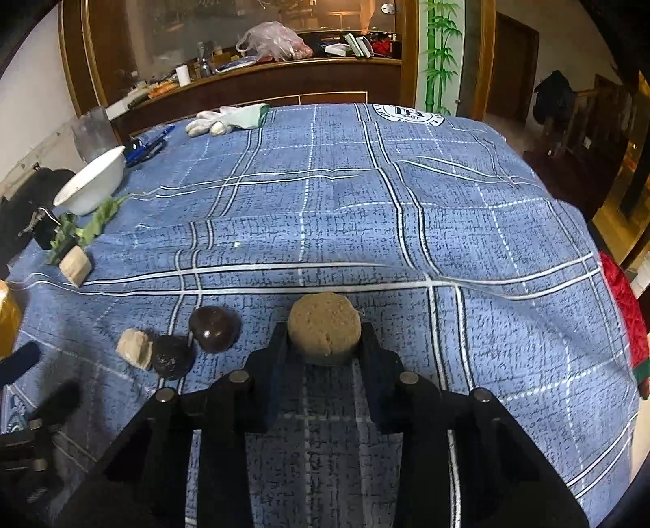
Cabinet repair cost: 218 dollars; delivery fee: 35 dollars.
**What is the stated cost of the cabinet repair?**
218 dollars

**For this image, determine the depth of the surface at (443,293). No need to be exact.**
125 mm

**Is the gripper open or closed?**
It is open.

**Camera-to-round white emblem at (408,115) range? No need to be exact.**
337 mm

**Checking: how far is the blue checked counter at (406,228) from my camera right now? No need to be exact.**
168 mm

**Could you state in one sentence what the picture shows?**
The picture shows a black gripper reaching toward a round tan object on a table covered with a blue and white patterned cloth.

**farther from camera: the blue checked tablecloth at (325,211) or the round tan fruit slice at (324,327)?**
the blue checked tablecloth

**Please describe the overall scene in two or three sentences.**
A table covered with a blue cloth patterned with white lines holds a white bowl, some green leaves, a light-coloured glove and several small tan and dark brown pieces. Black gripper fingers extend from the bottom of the view toward a round tan object. Behind the table are a wooden cabinet with assorted items on its ledge and a dark doorway.

